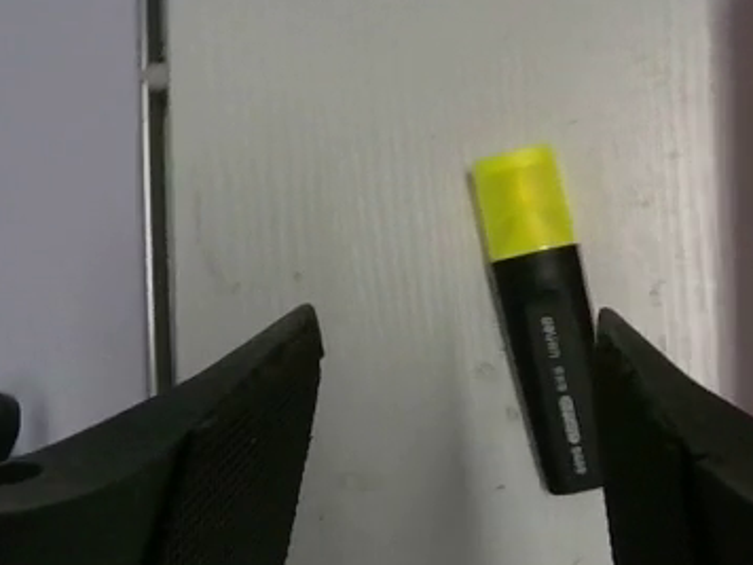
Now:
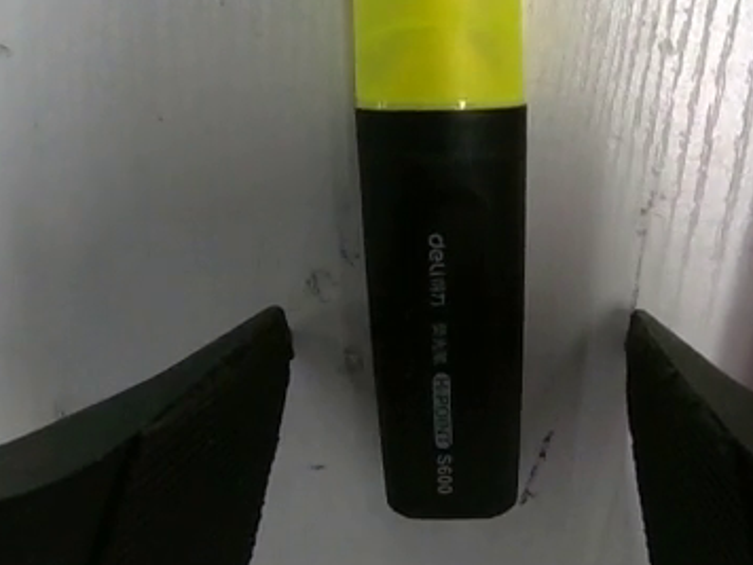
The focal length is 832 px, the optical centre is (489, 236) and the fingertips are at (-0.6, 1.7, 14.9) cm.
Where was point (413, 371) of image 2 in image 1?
[548, 398]
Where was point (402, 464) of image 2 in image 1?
[551, 461]
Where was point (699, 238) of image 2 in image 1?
[689, 300]
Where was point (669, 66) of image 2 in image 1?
[648, 213]
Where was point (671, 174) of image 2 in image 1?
[664, 268]
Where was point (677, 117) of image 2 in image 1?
[659, 238]
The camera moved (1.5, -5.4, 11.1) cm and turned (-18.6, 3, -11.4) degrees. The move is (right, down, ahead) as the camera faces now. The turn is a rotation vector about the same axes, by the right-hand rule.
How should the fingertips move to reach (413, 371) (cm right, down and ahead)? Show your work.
In image 1: (548, 398)
Lens distortion: small
With the camera's turn undone = (548, 398) rotated by (18.6, -3, 11.4) degrees = (498, 131)
Disparity in y = 131 - 371 = -240 px
Pixels from centre = 131 - 236 = -105 px
Depth = (focal length * move down - pixels from centre * move ahead) / disparity = (832 * (-5.4) - (-105) * 11.1) / (-240) = (-4492.8 - (-1165.5)) / (-240) = -3327.3 / (-240) = 13.9 cm
Right of the camera = (x - centre x) * depth / focal length = (413 - 489) * 13.9 / 832 = -1.3 cm
Down from the camera = (y - centre y) * depth / focal length = (371 - 236) * 13.9 / 832 = 2.3 cm
Offset = (right, down, depth) - fingertips = (-1.3, 2.3, 13.9) - (-0.6, 1.7, 14.9) = (-0.7, 0.6, -1.0) cm
Would closing now pinch that exact spot? yes
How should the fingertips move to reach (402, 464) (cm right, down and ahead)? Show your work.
In image 1: (551, 461)
Lens distortion: small
With the camera's turn undone = (551, 461) rotated by (18.6, -3, 11.4) degrees = (488, 190)
Disparity in y = 190 - 464 = -274 px
Pixels from centre = 190 - 236 = -46 px
Depth = (focal length * move down - pixels from centre * move ahead) / disparity = (832 * (-5.4) - (-46) * 11.1) / (-274) = (-4492.8 - (-510.6)) / (-274) = -3982.2 / (-274) = 14.5 cm
Right of the camera = (x - centre x) * depth / focal length = (402 - 489) * 14.5 / 832 = -1.5 cm
Down from the camera = (y - centre y) * depth / focal length = (464 - 236) * 14.5 / 832 = 4.0 cm
Offset = (right, down, depth) - fingertips = (-1.5, 4.0, 14.5) - (-0.6, 1.7, 14.9) = (-0.9, 2.3, -0.4) cm
Would closing now pinch that exact spot? maybe
